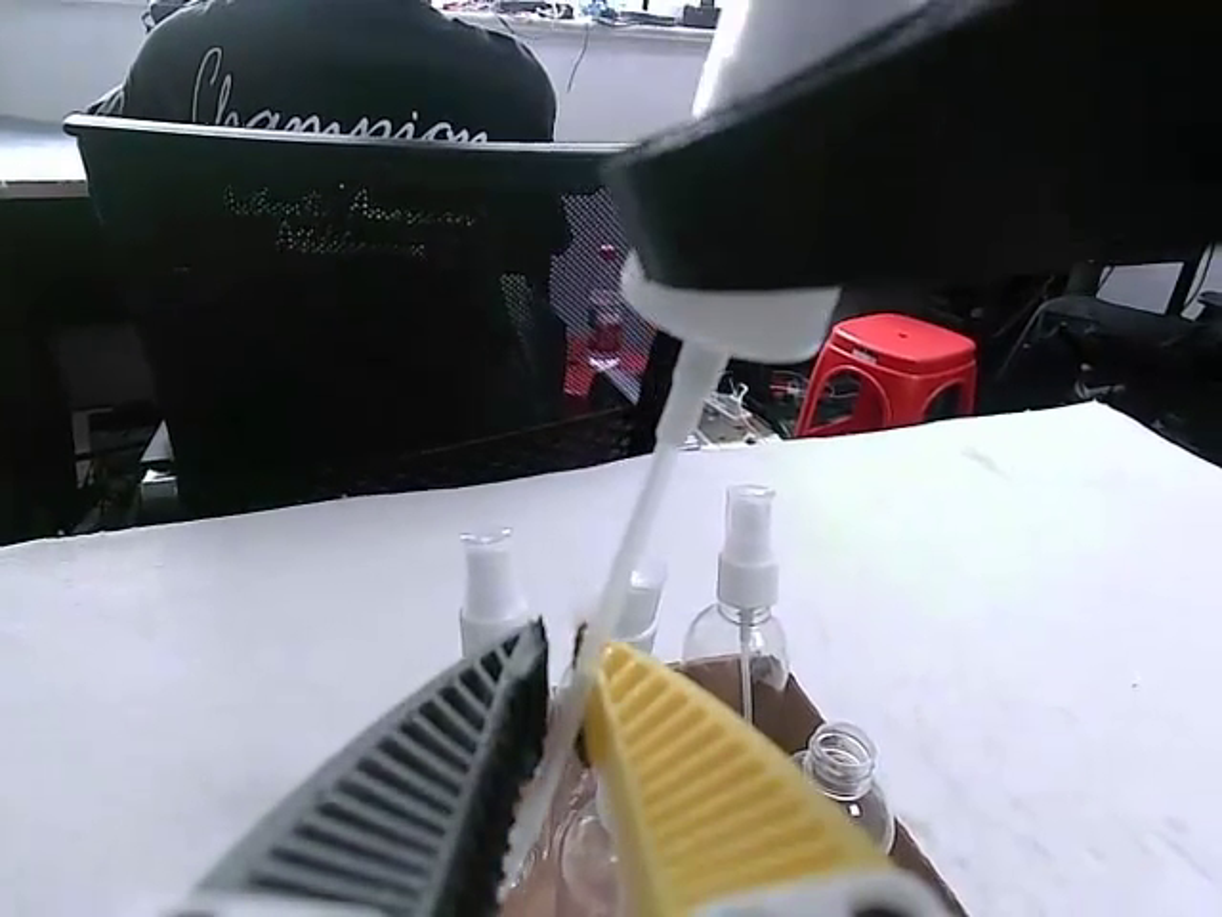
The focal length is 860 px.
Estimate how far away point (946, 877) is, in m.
0.348
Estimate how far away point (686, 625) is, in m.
0.474
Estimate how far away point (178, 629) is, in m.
0.447
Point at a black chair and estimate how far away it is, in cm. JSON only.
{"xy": [327, 306], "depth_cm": 63.5}
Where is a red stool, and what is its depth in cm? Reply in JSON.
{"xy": [886, 373], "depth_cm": 170.7}
